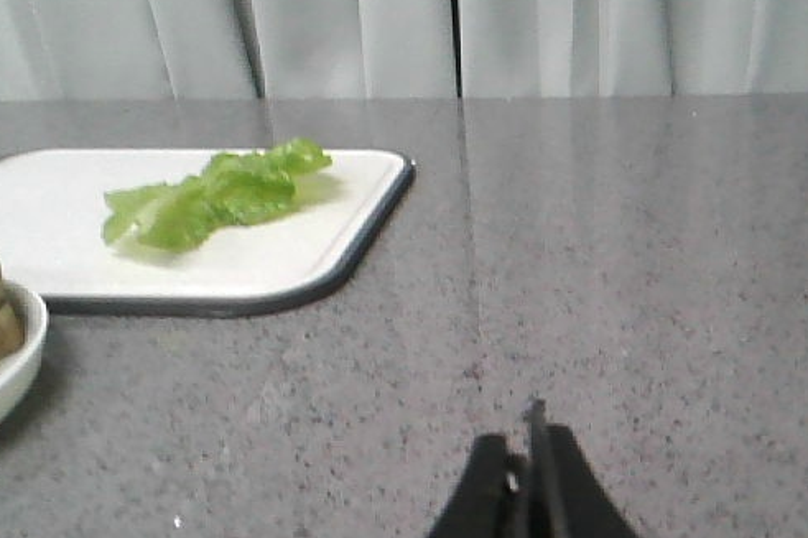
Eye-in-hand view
How far must I push the gripper forward so the fingertips line up with the plate near (x=275, y=265)?
a: 0.297 m b: 0.617 m
=> a
Does the plate near (x=275, y=265) appear on the right-hand side relative to the gripper?
a: Yes b: No
=> b
